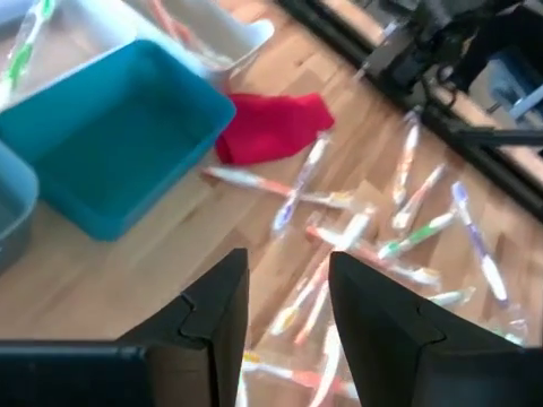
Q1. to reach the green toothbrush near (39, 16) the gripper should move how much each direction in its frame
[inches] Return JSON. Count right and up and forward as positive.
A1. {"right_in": -9.2, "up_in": 4.4, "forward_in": 12.7}

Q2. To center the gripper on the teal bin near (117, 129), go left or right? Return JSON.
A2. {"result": "left"}

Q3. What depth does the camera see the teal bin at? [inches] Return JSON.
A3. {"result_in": 15.2}

